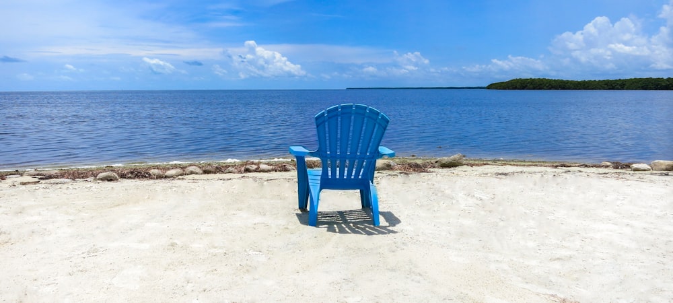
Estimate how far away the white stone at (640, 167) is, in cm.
847.7
